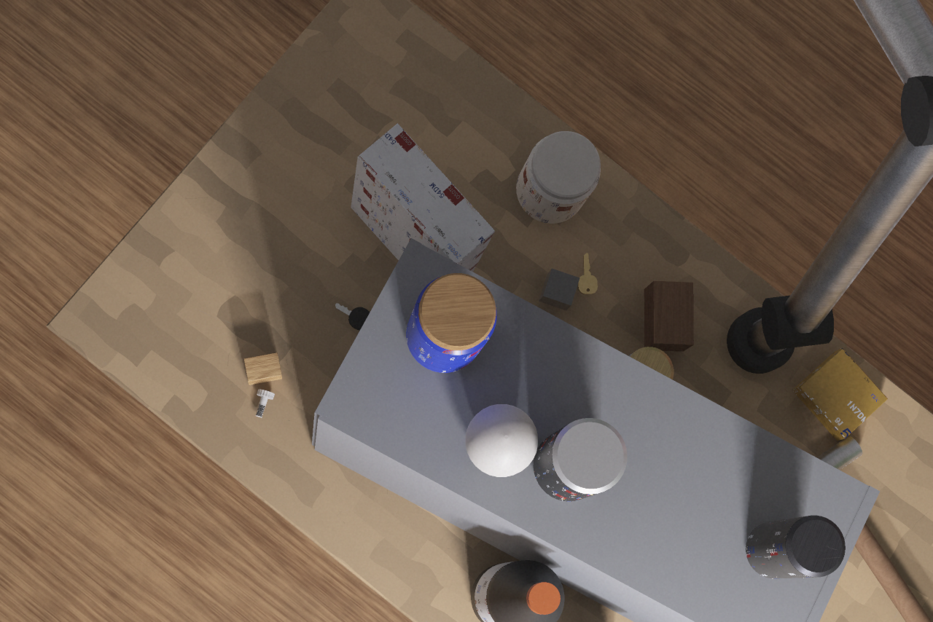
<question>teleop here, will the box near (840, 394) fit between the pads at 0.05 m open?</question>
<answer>nope</answer>
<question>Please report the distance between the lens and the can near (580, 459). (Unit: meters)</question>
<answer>1.38 m</answer>
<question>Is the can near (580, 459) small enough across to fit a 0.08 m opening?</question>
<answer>yep</answer>
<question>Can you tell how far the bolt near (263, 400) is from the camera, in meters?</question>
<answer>1.80 m</answer>
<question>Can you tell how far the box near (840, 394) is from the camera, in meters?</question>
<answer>1.85 m</answer>
